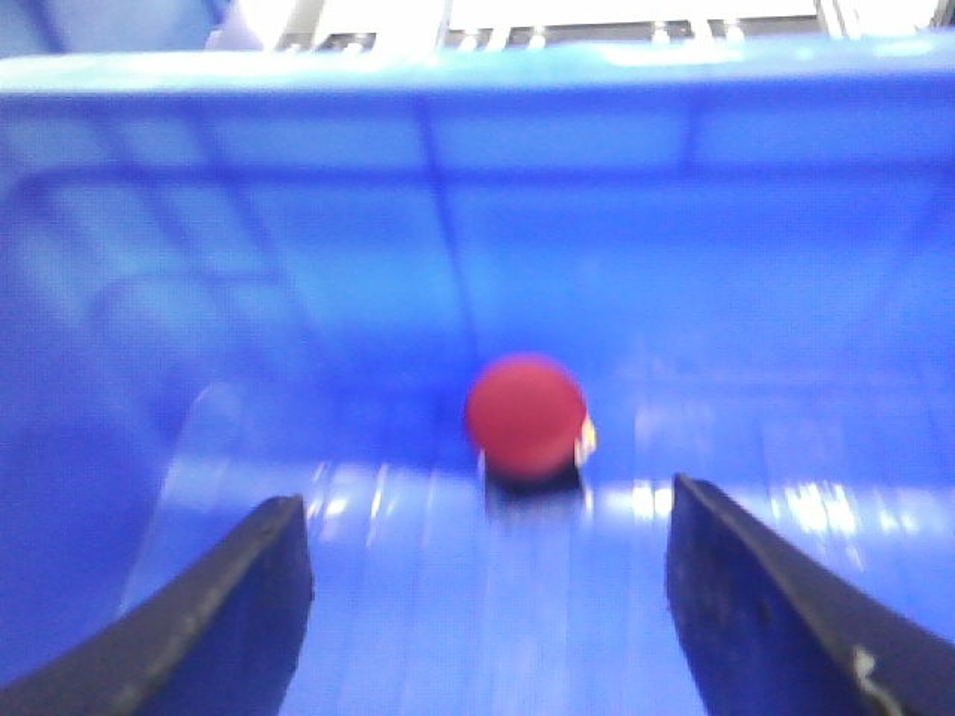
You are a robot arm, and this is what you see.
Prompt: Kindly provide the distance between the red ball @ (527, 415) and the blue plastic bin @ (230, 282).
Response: 11.9 cm.

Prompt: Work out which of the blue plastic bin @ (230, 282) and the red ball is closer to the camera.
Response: The red ball.

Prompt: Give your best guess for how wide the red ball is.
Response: 3.6 cm.

